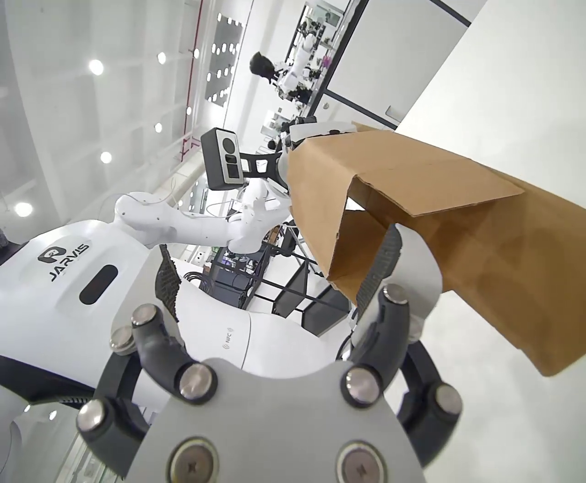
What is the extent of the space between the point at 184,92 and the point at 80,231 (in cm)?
627.1

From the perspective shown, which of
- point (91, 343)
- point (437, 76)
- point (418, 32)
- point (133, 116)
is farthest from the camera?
point (133, 116)

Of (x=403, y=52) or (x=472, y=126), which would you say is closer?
(x=472, y=126)

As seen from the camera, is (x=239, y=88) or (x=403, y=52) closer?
(x=403, y=52)

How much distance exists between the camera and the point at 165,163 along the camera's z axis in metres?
5.161

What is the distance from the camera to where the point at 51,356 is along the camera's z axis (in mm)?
255

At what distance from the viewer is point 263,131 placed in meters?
6.840

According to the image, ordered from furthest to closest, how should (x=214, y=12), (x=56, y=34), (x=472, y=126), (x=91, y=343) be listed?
(x=214, y=12), (x=56, y=34), (x=472, y=126), (x=91, y=343)

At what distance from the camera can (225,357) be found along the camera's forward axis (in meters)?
0.373

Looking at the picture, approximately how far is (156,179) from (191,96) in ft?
8.026

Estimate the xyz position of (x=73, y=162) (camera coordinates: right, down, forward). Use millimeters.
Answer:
(-2930, -1007, 2976)

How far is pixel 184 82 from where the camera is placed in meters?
5.118

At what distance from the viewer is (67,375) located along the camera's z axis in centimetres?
26.6

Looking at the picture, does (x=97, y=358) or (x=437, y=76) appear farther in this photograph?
(x=437, y=76)

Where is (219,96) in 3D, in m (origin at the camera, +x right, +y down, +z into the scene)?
(-1.850, -4.019, 6.371)

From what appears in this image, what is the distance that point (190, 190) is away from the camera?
18.454 ft

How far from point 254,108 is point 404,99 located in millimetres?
6797

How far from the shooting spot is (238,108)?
6.572 meters

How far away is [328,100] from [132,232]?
75.6 centimetres

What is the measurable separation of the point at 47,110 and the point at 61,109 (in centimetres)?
19.0

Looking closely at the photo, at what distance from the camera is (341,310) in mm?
1616

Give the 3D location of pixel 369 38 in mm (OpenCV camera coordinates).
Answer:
(270, -602, 637)

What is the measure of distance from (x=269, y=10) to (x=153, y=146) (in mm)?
4575
